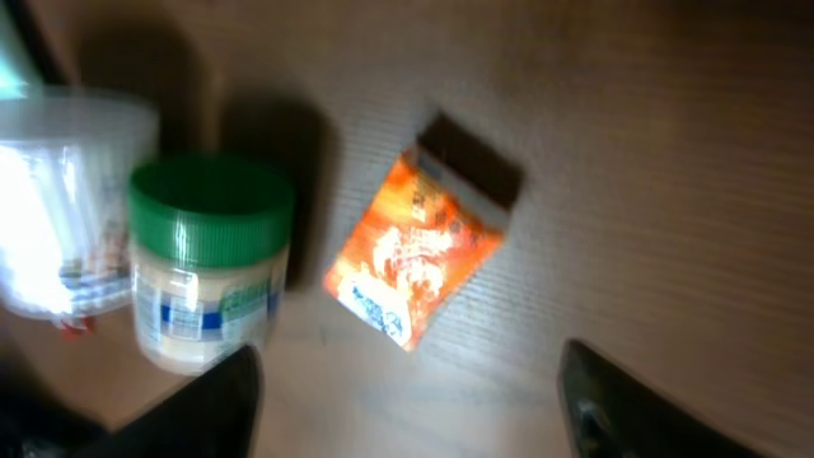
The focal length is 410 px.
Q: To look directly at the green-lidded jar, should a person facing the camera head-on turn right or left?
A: right
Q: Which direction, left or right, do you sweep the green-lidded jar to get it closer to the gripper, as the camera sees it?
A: right
